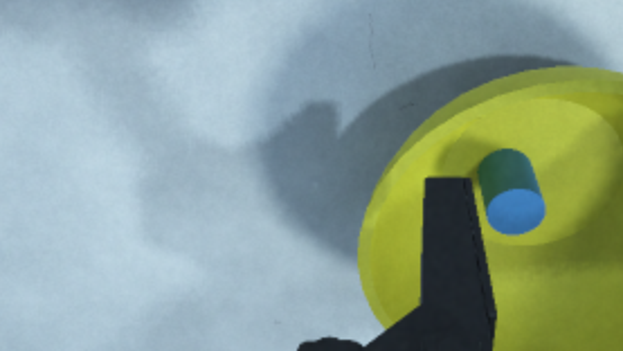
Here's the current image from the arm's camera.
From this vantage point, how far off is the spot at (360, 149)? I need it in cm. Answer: Depth: 20.1 cm.
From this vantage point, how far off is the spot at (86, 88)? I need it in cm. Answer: Depth: 19.6 cm.
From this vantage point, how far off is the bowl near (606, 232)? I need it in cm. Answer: Depth: 20.4 cm.
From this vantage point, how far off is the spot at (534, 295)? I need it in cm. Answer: Depth: 21.1 cm.
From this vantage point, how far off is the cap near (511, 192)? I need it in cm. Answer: Depth: 17.8 cm.
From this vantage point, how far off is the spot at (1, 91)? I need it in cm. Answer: Depth: 19.8 cm.
